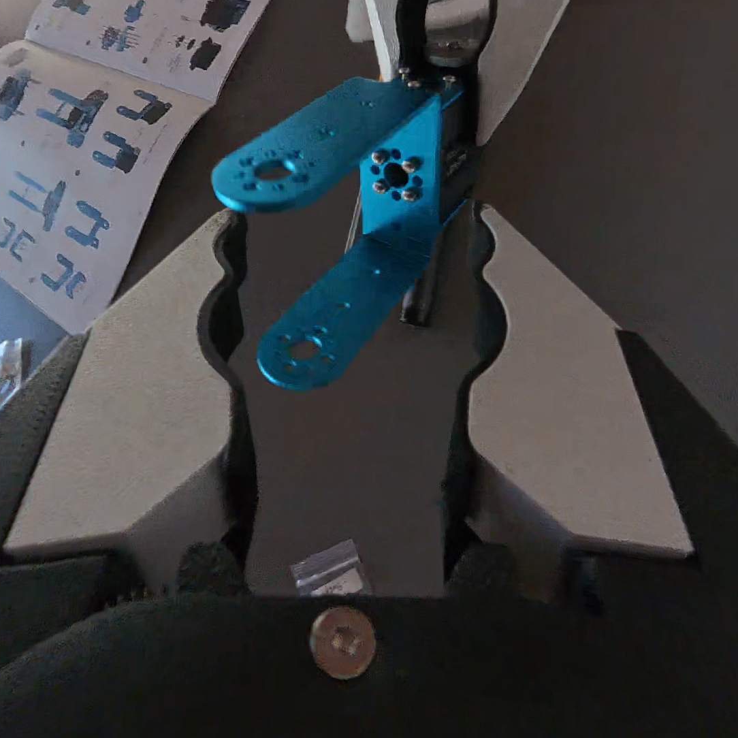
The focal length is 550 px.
Between pixel (x=399, y=100) and pixel (x=632, y=523), the lens is nearest to pixel (x=632, y=523).
Along the camera's viewing axis, pixel (x=329, y=110) is 12.0 cm out.
Relative to the camera, pixel (x=689, y=11) sits at a depth of 26.2 cm.
Pixel (x=250, y=451) has a depth from the camera of 8.3 cm.
The distance between the camera and pixel (x=56, y=240) comes out to 43.3 cm.
A straight line from pixel (x=210, y=256) to pixel (x=250, y=451) would be 4.5 cm long.
From the lens, pixel (x=210, y=256) is about 10.9 cm away.
The estimated distance from pixel (x=689, y=11) to pixel (x=329, y=110) is 26.3 cm.
